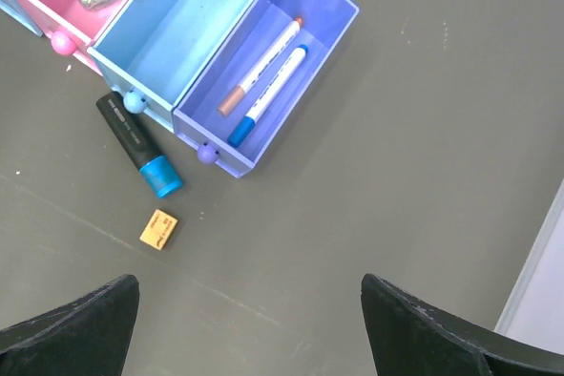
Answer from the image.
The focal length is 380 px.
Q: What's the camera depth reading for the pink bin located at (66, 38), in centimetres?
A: 29.8 centimetres
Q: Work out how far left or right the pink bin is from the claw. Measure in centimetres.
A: 15.1 centimetres to the left
